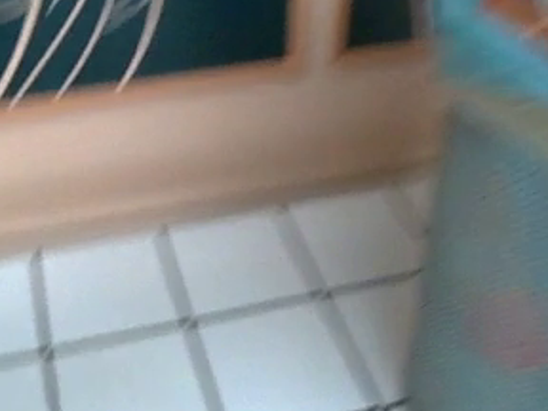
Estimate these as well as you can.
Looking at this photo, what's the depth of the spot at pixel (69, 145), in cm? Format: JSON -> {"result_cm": 57.2}
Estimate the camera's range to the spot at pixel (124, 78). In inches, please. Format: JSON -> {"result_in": 21.7}
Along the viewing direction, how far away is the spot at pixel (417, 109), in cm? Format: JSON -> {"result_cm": 66.5}
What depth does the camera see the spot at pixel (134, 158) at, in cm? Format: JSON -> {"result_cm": 60.0}
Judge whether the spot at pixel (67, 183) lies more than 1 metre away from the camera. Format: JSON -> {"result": false}
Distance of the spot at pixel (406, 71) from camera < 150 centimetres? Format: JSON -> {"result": true}
